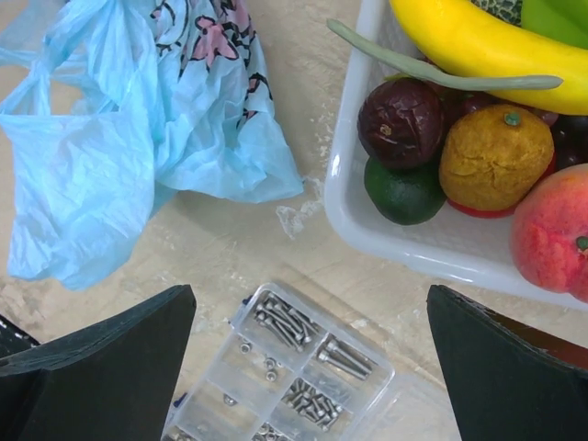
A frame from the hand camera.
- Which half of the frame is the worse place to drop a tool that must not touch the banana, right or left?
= right
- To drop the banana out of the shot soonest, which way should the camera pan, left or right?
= left
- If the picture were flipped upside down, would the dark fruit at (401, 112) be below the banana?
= no
